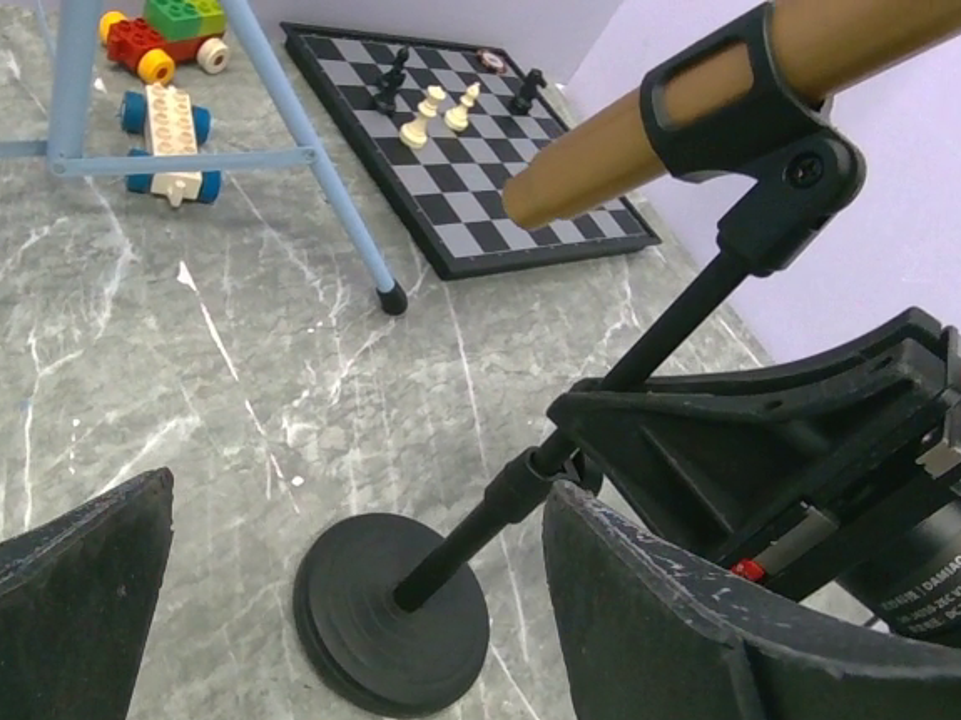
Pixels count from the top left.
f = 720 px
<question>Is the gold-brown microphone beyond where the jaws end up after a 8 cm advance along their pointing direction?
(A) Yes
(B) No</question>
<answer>(A) Yes</answer>
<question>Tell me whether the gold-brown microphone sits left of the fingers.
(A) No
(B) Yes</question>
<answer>(A) No</answer>
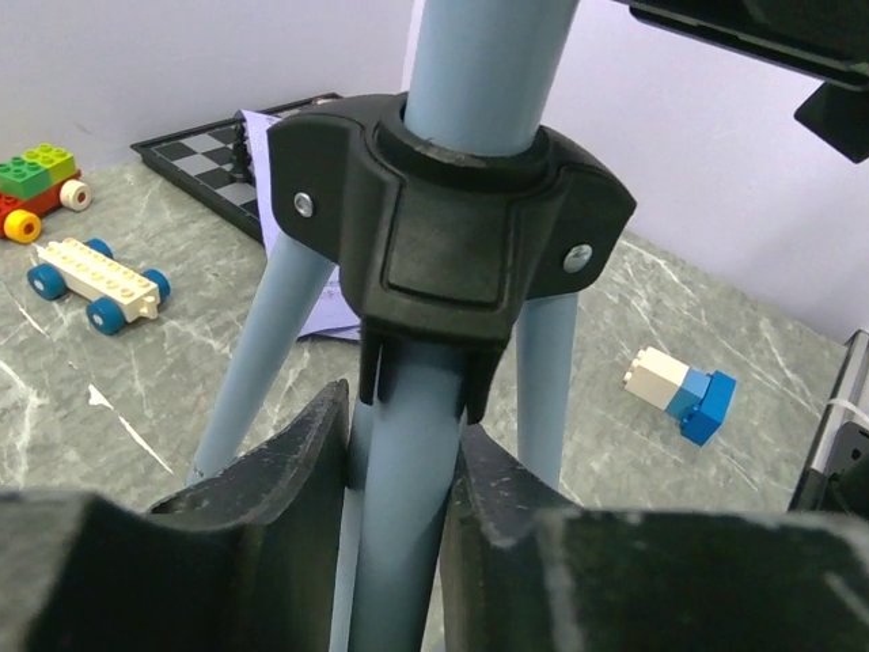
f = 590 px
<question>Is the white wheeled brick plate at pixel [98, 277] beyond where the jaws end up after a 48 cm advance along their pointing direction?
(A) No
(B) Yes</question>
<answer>(A) No</answer>
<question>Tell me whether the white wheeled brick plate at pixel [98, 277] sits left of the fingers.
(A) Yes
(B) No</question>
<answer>(A) Yes</answer>
